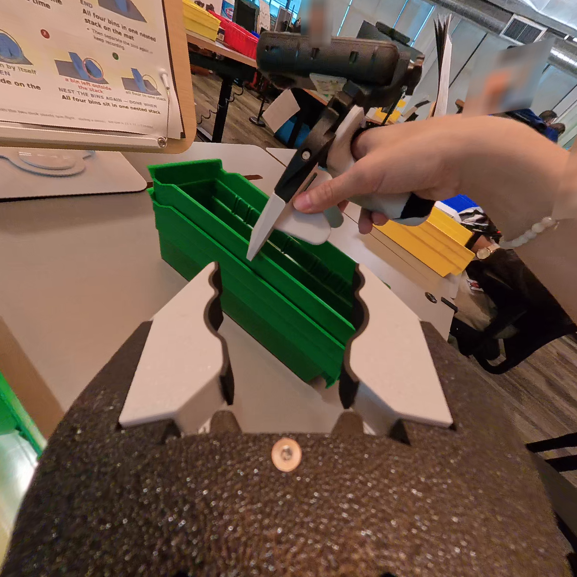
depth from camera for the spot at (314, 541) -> 40 millimeters
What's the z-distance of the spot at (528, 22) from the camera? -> 4083 millimeters
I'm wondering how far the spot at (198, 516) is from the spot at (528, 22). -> 7304 millimeters
